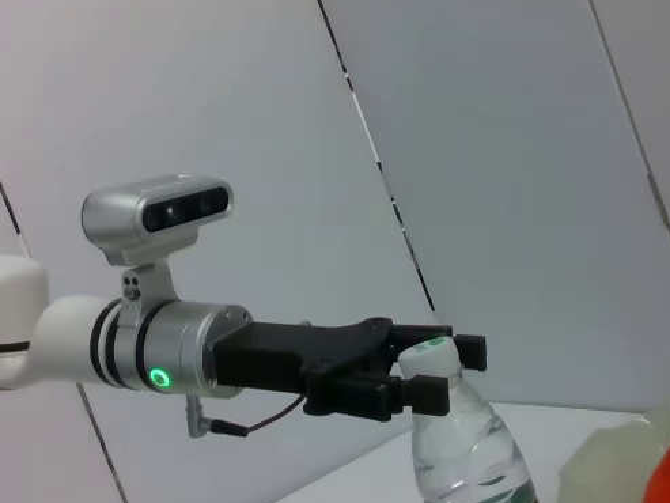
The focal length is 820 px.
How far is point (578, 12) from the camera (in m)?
0.668
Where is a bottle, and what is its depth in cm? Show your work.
Location: (474, 481)
Endpoints: (417, 483), (517, 448)
Apparent size = √((517 - 417)² + (483 - 448)²) = 106 px
True size ≈ 5.7 cm
Depth = focal length × true size / apparent size = 820 × 5.7 / 106 = 44.1 cm
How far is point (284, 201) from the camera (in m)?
0.953
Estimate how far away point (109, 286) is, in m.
0.865
